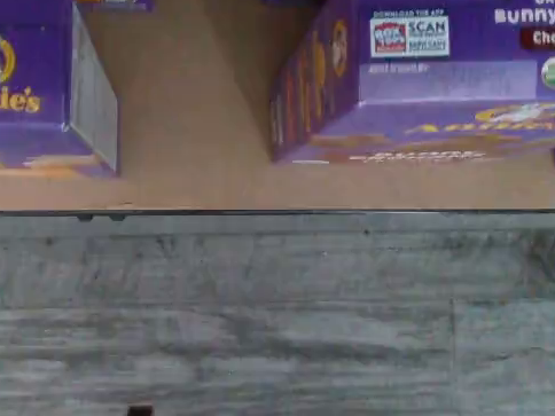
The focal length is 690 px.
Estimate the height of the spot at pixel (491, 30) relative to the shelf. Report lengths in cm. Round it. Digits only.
21
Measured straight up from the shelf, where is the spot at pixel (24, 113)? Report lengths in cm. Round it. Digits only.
20
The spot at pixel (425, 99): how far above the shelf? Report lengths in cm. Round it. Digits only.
20
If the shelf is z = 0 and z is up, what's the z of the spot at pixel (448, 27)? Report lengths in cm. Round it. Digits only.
20
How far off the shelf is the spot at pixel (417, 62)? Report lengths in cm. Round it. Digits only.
20
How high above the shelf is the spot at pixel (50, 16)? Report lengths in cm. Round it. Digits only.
20
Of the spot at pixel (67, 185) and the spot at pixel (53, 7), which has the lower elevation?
spot at pixel (67, 185)
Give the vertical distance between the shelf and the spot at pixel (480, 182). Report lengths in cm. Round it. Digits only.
0
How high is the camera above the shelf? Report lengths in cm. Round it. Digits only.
42
